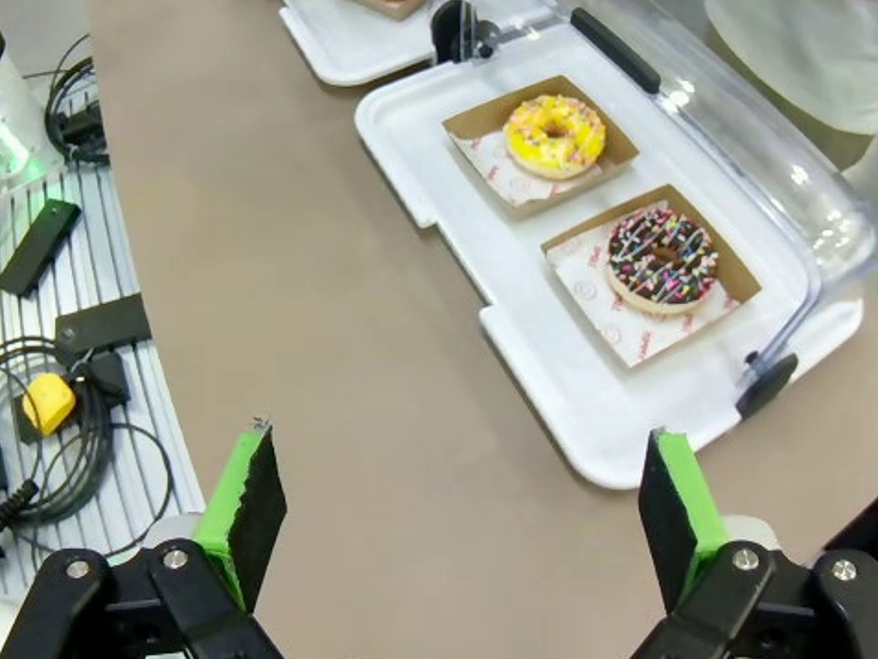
### Can you tell whether the yellow donut seen at (556, 135) is broader than 6 centimeters? (yes/no)
yes

### From the camera, how far is the yellow donut seen at (556, 135)? Report lengths in centimetres. Tell me briefly.
Looks like 62 centimeters.

